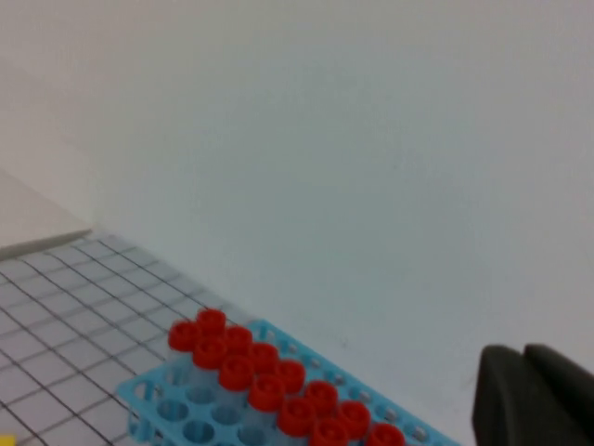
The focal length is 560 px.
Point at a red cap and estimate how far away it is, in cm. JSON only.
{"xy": [295, 420], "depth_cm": 41.8}
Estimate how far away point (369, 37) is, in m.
0.528
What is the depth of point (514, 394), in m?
0.091
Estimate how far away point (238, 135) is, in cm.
65.2
